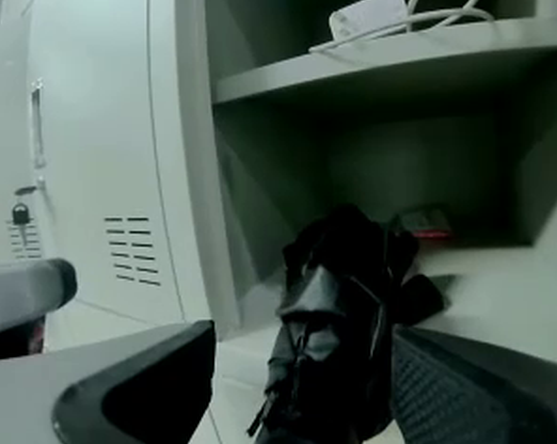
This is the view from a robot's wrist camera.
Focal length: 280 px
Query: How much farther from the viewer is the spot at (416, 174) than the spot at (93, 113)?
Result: 258 millimeters
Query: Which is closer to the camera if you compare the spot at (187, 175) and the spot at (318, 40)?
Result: the spot at (187, 175)
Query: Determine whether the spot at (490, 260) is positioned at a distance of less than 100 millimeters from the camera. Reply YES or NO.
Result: NO
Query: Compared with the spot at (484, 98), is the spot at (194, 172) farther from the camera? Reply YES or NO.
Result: NO
